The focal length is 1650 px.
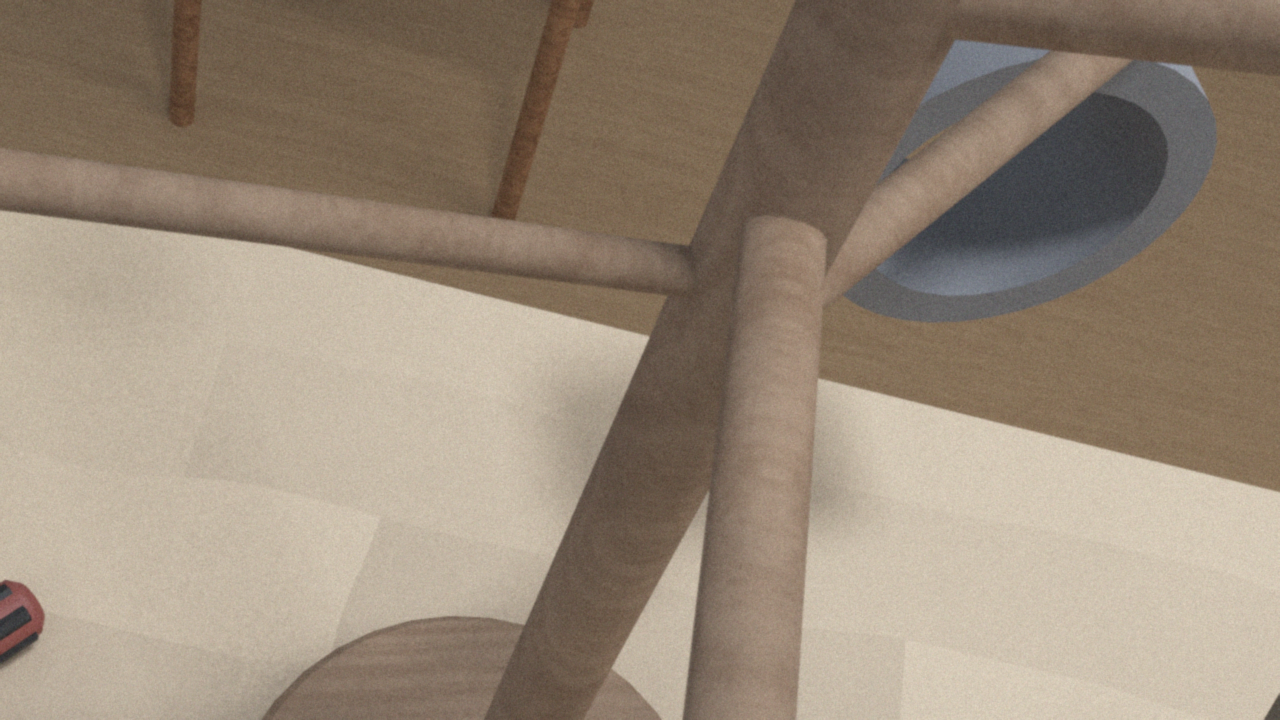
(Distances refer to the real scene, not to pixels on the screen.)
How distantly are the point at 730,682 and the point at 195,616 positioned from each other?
353 millimetres

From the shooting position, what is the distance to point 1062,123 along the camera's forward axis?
0.449 m

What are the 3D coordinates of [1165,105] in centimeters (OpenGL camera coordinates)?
(12.2, 5.9, -38.4)

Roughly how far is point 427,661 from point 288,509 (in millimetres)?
75

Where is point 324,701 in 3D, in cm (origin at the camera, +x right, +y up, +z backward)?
(-9.4, -10.1, -49.0)

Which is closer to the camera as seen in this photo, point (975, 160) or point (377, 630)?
point (975, 160)

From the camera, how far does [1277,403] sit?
6.735 ft

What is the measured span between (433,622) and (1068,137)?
23.9 cm

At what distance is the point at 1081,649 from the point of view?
588 mm

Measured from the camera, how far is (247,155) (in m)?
1.866

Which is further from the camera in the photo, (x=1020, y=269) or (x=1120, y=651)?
(x=1120, y=651)

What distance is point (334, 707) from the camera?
1.608 feet

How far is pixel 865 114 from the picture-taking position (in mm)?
230

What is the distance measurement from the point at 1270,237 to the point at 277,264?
1.917 m

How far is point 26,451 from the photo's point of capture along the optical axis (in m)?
0.529

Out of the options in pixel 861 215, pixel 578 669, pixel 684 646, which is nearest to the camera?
pixel 861 215

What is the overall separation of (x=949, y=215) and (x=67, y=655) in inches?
11.36

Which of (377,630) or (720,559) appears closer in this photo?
(720,559)

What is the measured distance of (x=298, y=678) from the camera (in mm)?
495

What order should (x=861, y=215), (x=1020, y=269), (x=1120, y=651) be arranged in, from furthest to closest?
(x=1120, y=651)
(x=1020, y=269)
(x=861, y=215)

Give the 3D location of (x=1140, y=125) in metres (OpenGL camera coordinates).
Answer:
(0.126, 0.059, -0.416)

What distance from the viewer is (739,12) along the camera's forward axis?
2230 millimetres

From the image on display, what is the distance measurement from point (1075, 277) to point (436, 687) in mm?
224
